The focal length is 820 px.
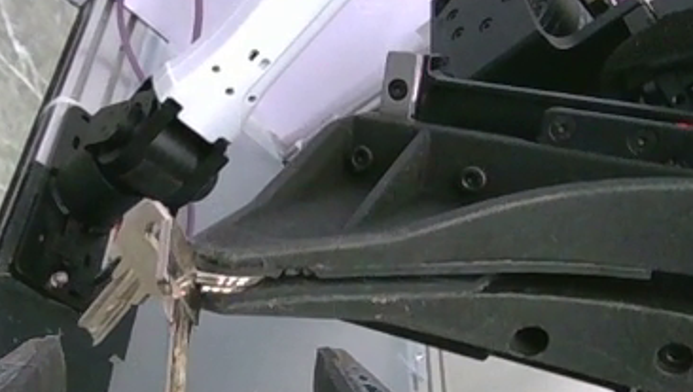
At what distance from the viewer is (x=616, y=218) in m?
0.19

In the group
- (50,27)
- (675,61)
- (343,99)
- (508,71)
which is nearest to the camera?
(675,61)

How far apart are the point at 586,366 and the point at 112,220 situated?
493 millimetres

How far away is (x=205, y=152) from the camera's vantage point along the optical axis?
1.908 feet

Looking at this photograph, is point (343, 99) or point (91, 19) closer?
point (91, 19)

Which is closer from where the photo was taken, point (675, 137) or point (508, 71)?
point (675, 137)

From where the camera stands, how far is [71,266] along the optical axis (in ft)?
1.98

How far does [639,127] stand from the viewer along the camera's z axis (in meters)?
0.20

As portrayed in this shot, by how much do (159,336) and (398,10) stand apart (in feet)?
1.38

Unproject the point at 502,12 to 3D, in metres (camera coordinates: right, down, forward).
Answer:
(0.058, -0.069, 0.331)

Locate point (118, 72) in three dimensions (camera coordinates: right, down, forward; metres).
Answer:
(-0.224, -0.121, 0.789)

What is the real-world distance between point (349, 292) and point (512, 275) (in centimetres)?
4.1

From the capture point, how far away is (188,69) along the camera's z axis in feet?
1.84

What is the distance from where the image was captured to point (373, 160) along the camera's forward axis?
220mm

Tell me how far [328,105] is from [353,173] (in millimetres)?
740

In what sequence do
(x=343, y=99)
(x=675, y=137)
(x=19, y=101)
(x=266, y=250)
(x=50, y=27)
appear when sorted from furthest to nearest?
(x=343, y=99), (x=50, y=27), (x=19, y=101), (x=675, y=137), (x=266, y=250)

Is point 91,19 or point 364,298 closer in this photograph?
point 364,298

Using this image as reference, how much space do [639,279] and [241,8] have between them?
412mm

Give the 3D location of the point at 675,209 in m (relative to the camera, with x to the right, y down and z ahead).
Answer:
(0.069, 0.003, 0.188)

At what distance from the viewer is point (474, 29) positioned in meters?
0.34

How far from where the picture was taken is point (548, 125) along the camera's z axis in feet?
0.69

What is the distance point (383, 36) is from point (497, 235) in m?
0.73

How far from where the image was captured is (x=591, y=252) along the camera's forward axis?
0.19m
